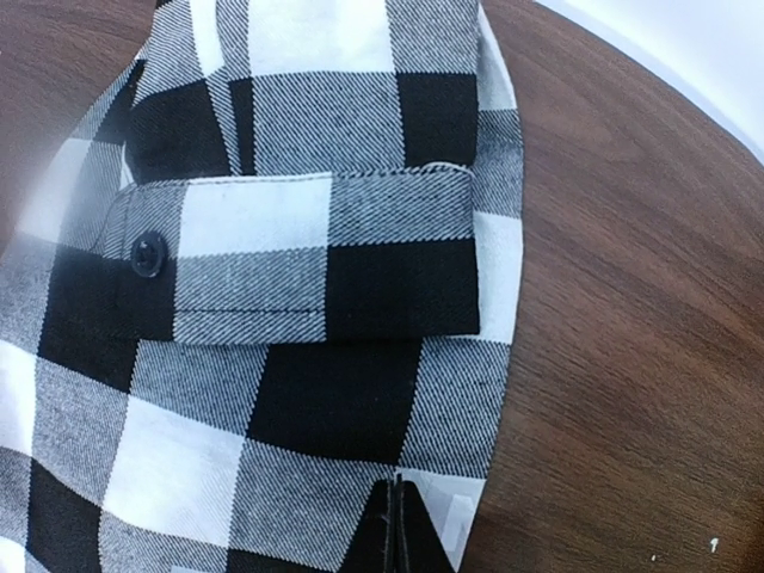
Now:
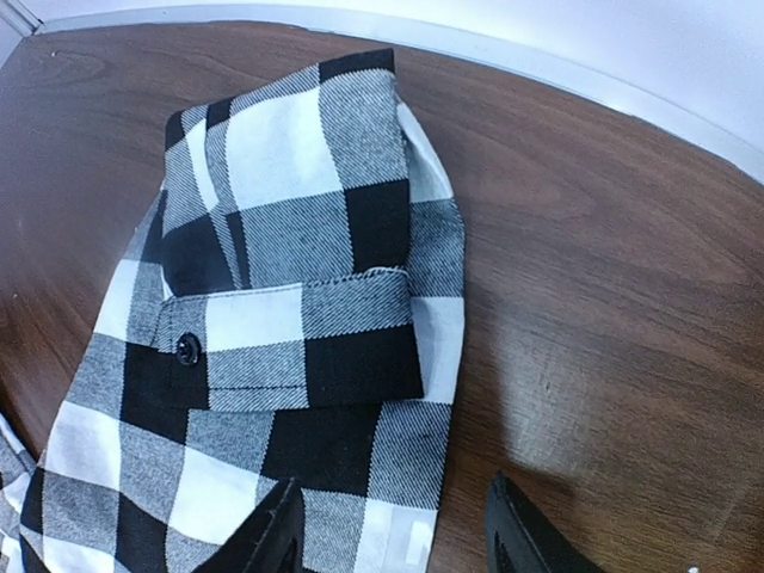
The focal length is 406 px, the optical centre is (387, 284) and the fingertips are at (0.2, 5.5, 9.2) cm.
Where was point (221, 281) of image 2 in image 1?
[211, 164]
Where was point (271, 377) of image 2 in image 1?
[272, 297]
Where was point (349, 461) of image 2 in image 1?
[378, 417]
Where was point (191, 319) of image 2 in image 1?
[159, 212]
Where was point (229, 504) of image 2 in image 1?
[198, 479]
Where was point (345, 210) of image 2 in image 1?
[397, 95]
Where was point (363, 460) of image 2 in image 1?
[400, 415]
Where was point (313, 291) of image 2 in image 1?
[348, 184]
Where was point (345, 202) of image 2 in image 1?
[397, 86]
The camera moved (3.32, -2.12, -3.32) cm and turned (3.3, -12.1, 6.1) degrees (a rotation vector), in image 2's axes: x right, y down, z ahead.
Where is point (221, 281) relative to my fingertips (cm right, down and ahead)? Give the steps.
Match in image 1: (211, 164)
Lens distortion: noticeable, but triangulation still works here
Without the rotation = (211, 164) rotated by (-3.3, 12.1, -6.1) degrees = (298, 209)
Disparity in x = 298 − 221 = 77 px
Pixels from centre = 298 − 387 = -89 px
Depth = (focal length × move right − pixels from centre × move ahead) / disparity = (406 × 3.32 − (-89) × (-3.32)) / 77 = (1347.92 − 295.48) / 77 = 1052.44 / 77 = 13.7 cm
Right of the camera ≈ -6.0 cm
Down from the camera ≈ -0.1 cm
Offset = (right, down, depth) − fingertips = (-6.0, -0.1, 13.7) − (0.2, 5.5, 9.2) = (-6.2, -5.6, 4.5) cm
Between the fingers? no
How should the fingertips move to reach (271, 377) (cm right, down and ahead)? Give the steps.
Match in image 1: (272, 297)
Lens distortion: small
Without the rotation = (272, 297) rotated by (-3.3, 12.1, -6.1) degrees = (363, 327)
Disparity in x = 363 − 271 = 92 px
Pixels from centre = 363 − 387 = -24 px
Depth = (focal length × move right − pixels from centre × move ahead) / disparity = (406 × 3.32 − (-24) × (-3.32)) / 92 = (1347.92 − 79.68) / 92 = 1268.24 / 92 = 13.8 cm
Right of the camera ≈ -4.1 cm
Down from the camera ≈ 3.3 cm
Offset = (right, down, depth) − fingertips = (-4.1, 3.3, 13.8) − (0.2, 5.5, 9.2) = (-4.3, -2.2, 4.6) cm
Between the fingers? no
